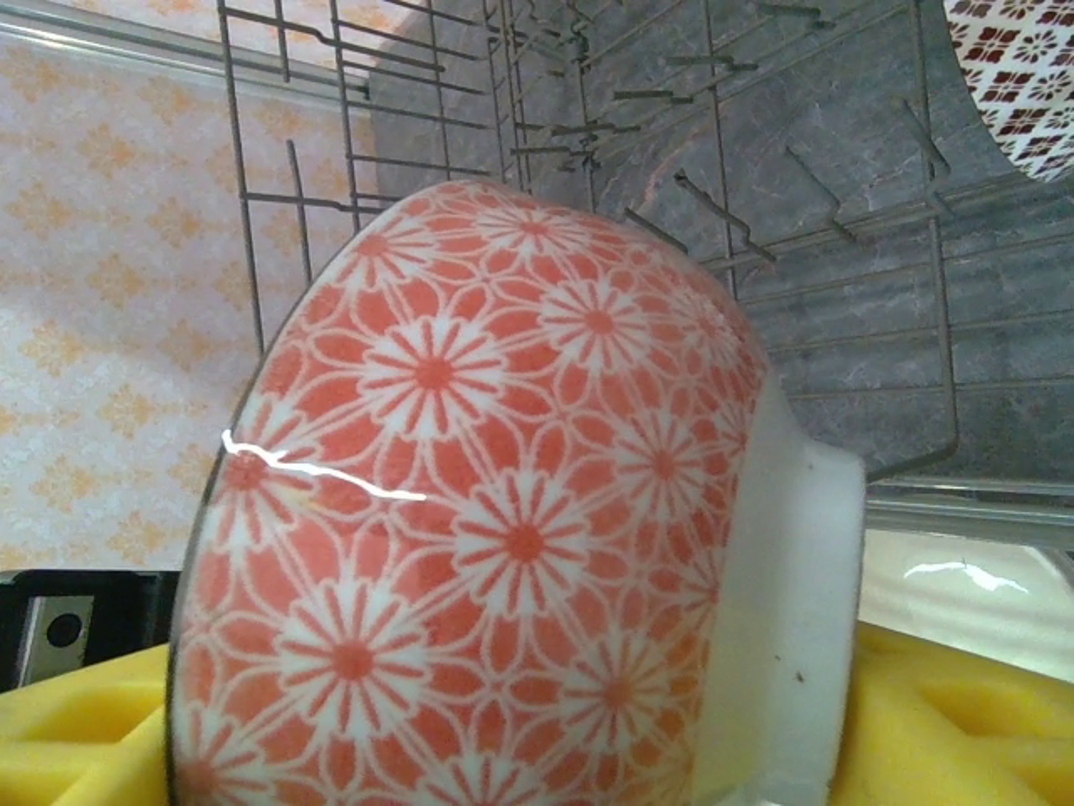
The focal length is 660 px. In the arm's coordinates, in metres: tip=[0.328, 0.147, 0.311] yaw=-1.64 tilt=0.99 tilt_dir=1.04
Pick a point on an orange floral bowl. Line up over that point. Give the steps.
Orange floral bowl: pixel (527, 541)
Going straight down, the gripper lands at: (979, 502)
Gap right in the picture ≈ 0.023 m, ignoring height (the point only appears left of the landing spot because of the viewpoint)
Gap up in the picture ≈ 0.024 m, ignoring height (the point only appears below the landing spot because of the viewpoint)
Picture right, in the arm's axes = (cos(yaw), sin(yaw)) = (cos(-1.64), sin(-1.64)) = (-0.069, -0.998)
Picture up, in the arm's axes = (-sin(yaw), cos(yaw)) = (0.998, -0.069)
Move = gap right × picture right + gap up × picture up = 0.023 × (-0.069, -0.998) + 0.024 × (0.998, -0.069) = (0.022, -0.025) m
Goal = tip + move = (0.328, 0.147) + (0.022, -0.025) = (0.350, 0.122) m
Distance to move = √(0.022² + (-0.025)²) = 0.033 m
Lined up before the move (within 0.02 m)? 0.033 ≥ 0.02, so no
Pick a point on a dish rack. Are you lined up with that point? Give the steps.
Dish rack: pixel (802, 146)
Going straight down, the gripper lands at: (979, 502)
Gap right in the picture ≈ -0.145 m
Gap up in the picture ≈ 0.156 m
Picture right, in the arm's axes = (cos(yaw), sin(yaw)) = (cos(-1.64), sin(-1.64)) = (-0.069, -0.998)
Picture up, in the arm's axes = (-sin(yaw), cos(yaw)) = (0.998, -0.069)
Move = gap right × picture right + gap up × picture up = -0.145 × (-0.069, -0.998) + 0.156 × (0.998, -0.069) = (0.166, 0.134) m
Goal = tip + move = (0.328, 0.147) + (0.166, 0.134) = (0.494, 0.281) m
Distance to move = √(0.166² + 0.134²) = 0.213 m
Lined up (within 0.02 m)? 0.213 ≥ 0.02, so no
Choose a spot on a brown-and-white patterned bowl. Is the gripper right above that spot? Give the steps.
Brown-and-white patterned bowl: pixel (1012, 42)
Going straight down, the gripper lands at: (979, 502)
Gap right in the picture ≈ -0.001 m
Gap up in the picture ≈ 0.125 m
Picture right, in the arm's axes = (cos(yaw), sin(yaw)) = (cos(-1.64), sin(-1.64)) = (-0.069, -0.998)
Picture up, in the arm's axes = (-sin(yaw), cos(yaw)) = (0.998, -0.069)
Move = gap right × picture right + gap up × picture up = -0.001 × (-0.069, -0.998) + 0.125 × (0.998, -0.069) = (0.125, -0.008) m
Goal = tip + move = (0.328, 0.147) + (0.125, -0.008) = (0.453, 0.139) m
Distance to move = √(0.125² + (-0.008)²) = 0.125 m
Lined up (within 0.02 m)? 0.125 ≥ 0.02, so no
